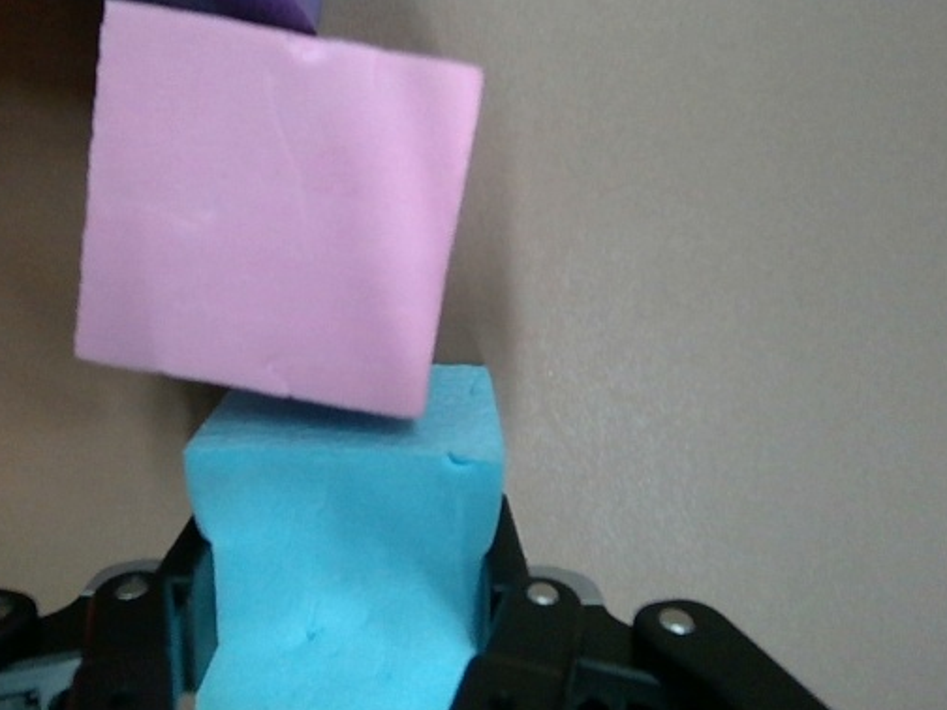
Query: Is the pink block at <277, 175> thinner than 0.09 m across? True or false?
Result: true
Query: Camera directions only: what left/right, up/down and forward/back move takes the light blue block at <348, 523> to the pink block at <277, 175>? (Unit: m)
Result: 0.011 m to the left, 0.059 m up and 0.010 m back
